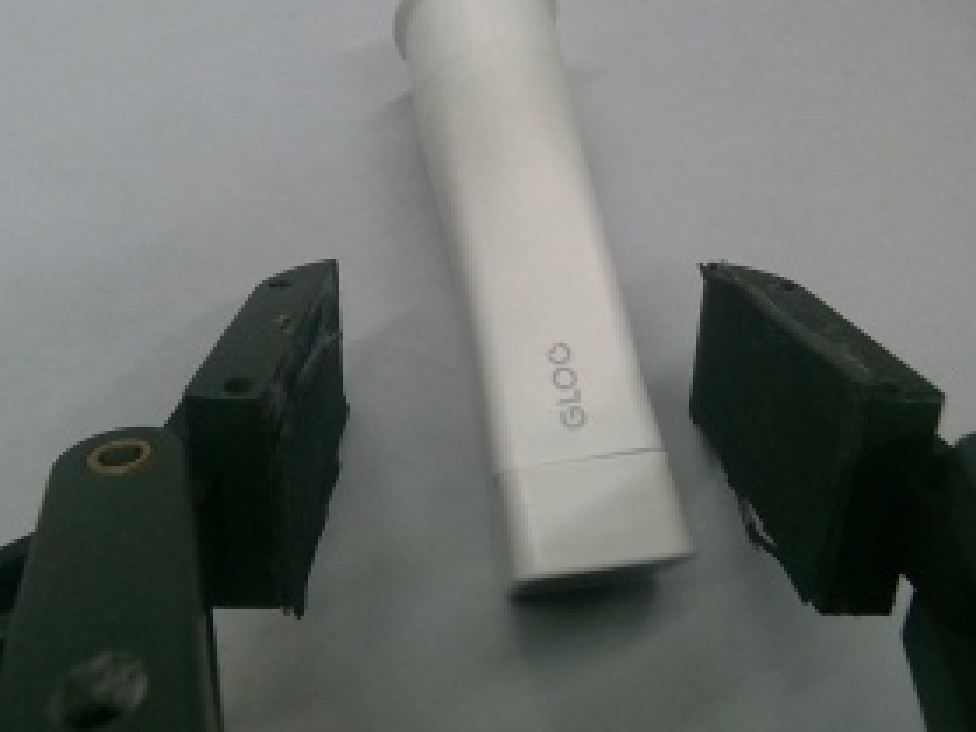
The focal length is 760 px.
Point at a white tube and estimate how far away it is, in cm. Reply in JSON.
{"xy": [596, 527], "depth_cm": 8.0}
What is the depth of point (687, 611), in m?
0.10
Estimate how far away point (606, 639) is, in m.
0.09
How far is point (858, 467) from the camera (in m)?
0.07
